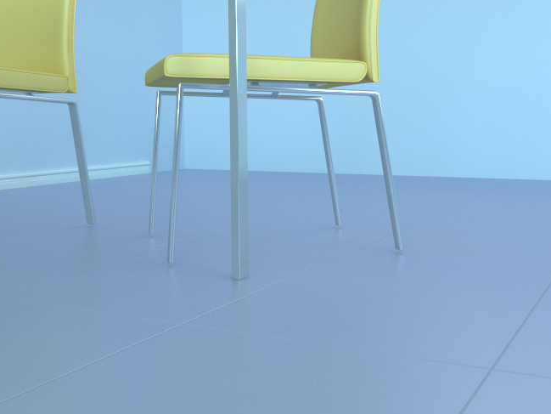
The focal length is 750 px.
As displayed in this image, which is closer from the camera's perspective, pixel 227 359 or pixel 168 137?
pixel 227 359

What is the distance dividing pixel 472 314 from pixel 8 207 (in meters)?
1.68

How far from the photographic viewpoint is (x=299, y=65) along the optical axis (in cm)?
138

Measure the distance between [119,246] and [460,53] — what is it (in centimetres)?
216

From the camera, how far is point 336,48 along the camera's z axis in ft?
5.30

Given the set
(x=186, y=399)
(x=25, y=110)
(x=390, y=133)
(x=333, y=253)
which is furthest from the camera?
(x=390, y=133)

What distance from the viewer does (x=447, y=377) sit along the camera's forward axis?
78cm

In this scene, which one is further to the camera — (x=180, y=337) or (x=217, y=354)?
(x=180, y=337)

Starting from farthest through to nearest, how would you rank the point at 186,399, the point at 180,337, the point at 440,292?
the point at 440,292, the point at 180,337, the point at 186,399

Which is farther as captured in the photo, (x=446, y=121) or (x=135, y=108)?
(x=135, y=108)

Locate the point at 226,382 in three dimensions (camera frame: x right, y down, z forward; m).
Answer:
(-0.05, 0.18, 0.76)

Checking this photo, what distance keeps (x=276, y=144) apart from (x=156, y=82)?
227 centimetres

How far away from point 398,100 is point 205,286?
240 cm

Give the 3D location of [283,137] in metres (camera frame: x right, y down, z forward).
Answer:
(0.04, -0.35, 3.74)

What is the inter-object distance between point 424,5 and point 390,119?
1.71 ft

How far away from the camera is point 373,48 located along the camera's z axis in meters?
1.43

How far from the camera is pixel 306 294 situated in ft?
3.73

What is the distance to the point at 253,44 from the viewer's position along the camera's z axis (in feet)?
12.4

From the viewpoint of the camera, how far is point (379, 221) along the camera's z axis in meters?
1.93

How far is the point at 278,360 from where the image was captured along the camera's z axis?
0.83 m

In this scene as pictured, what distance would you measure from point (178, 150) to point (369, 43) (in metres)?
0.42

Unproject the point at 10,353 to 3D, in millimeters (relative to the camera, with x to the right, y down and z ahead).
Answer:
(-303, 167, 855)

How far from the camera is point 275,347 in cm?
88
